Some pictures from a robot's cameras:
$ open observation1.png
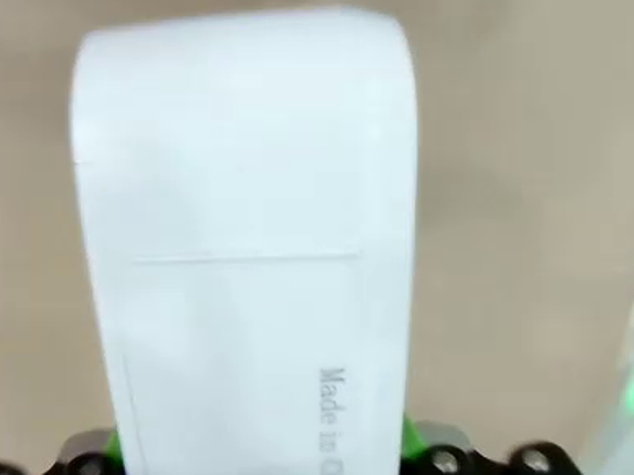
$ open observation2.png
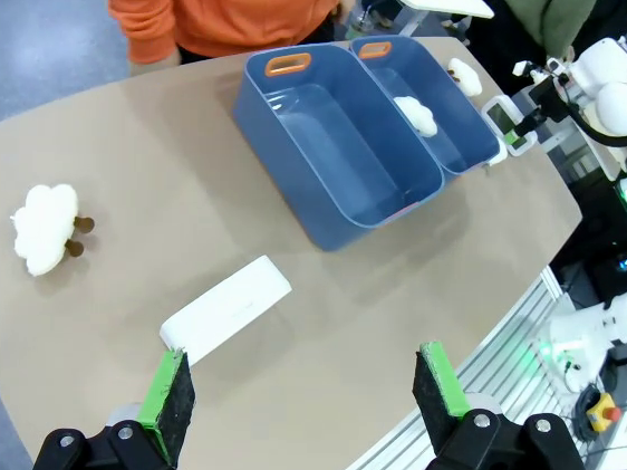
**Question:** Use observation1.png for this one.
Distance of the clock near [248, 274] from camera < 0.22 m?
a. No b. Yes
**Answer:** b

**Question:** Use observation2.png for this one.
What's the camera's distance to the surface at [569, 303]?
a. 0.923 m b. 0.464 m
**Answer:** a

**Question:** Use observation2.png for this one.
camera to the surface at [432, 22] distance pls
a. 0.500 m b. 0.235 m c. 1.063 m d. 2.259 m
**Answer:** d

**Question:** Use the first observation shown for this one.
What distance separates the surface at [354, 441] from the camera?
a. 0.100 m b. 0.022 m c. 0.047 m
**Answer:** a

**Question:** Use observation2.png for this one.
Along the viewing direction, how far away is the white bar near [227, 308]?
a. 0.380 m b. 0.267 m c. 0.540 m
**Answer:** a

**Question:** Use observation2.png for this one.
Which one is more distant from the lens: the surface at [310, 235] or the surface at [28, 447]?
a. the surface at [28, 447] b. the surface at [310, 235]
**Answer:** b

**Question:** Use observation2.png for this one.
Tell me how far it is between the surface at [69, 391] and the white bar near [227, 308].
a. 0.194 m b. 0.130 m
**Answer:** a

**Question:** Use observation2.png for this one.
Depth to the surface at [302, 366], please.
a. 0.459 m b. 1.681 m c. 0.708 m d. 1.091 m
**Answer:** a

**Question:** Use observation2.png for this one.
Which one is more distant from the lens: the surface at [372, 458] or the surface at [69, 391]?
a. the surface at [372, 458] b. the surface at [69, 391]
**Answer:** a

